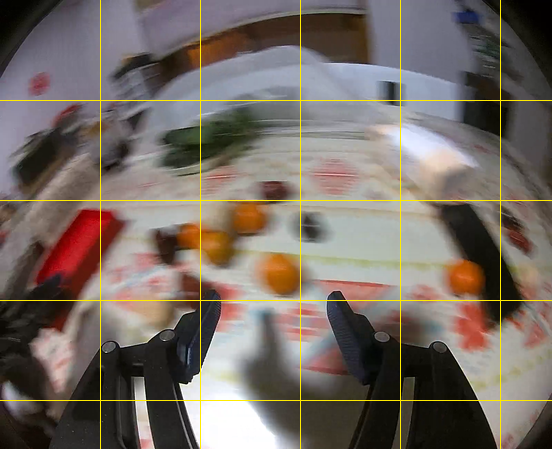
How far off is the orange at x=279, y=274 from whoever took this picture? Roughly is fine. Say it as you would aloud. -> Sixteen centimetres.
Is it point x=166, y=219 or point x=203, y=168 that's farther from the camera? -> Point x=203, y=168.
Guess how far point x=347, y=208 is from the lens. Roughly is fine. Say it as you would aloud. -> Twenty-three centimetres.
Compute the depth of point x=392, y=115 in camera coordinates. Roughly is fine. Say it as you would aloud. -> Forty centimetres.
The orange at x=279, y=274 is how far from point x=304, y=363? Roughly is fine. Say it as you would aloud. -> Seven centimetres.
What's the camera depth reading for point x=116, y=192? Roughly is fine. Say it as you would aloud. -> Forty-two centimetres.
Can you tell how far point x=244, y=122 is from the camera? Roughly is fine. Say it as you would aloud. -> Thirty-six centimetres.
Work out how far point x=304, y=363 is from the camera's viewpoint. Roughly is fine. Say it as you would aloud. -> Fourteen centimetres.
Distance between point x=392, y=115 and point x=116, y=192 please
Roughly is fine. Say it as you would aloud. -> Seventy-two centimetres.
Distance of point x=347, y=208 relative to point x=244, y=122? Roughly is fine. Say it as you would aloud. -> Twenty-seven centimetres.
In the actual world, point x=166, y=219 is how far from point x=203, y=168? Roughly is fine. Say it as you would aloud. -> Twelve centimetres.
